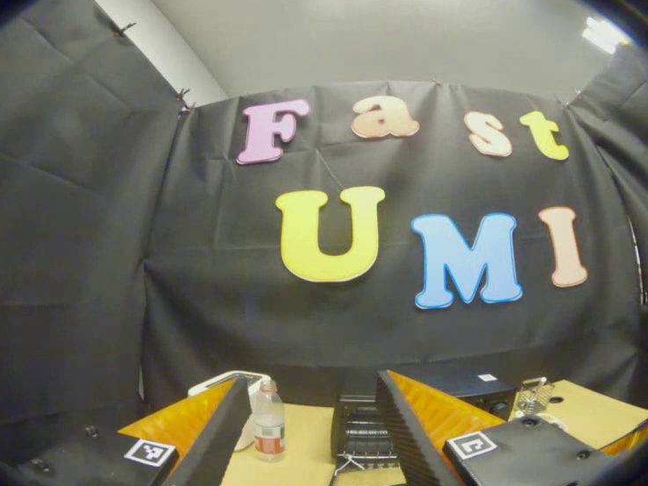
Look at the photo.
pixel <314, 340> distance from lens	788 mm
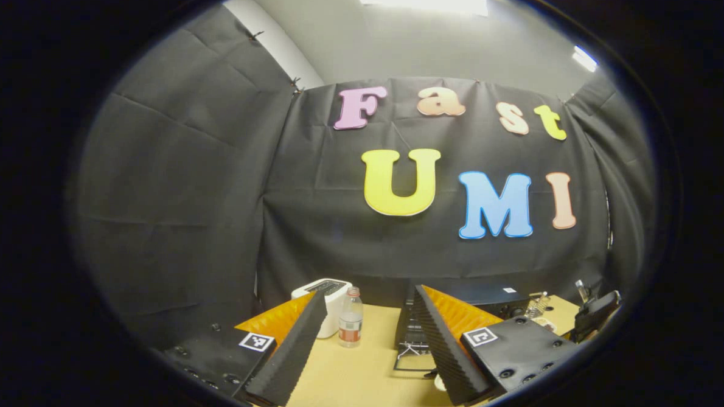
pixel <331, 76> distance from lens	2176 mm
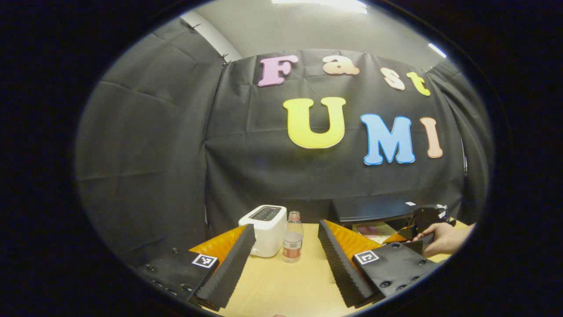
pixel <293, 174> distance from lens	728 mm
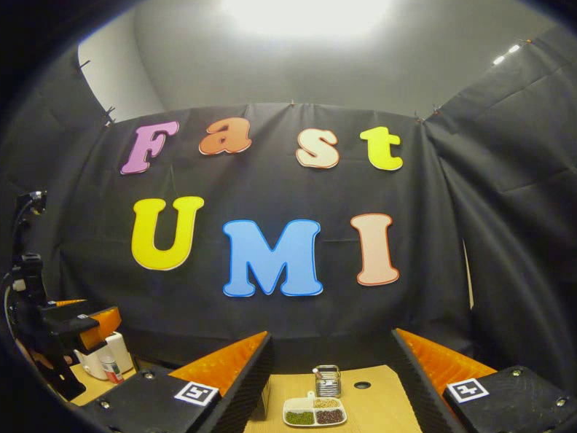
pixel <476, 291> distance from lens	663 mm
